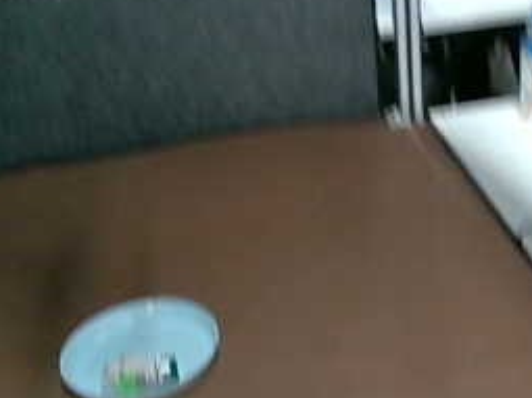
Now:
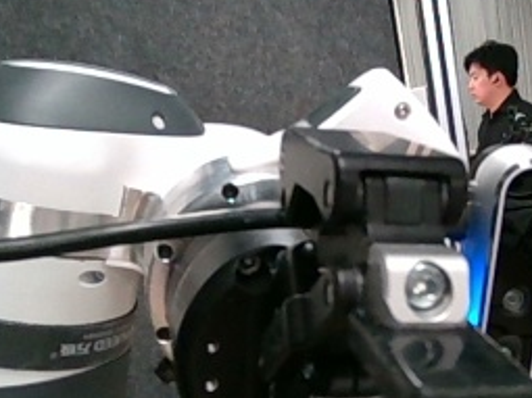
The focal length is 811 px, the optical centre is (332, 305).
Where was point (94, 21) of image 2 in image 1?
out of view
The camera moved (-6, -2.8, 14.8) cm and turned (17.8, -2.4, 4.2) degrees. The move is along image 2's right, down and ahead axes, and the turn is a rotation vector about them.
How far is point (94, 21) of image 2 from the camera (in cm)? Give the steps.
Same point in image 1: out of view, so can't triangulate
Depth ≈ 121.3 cm
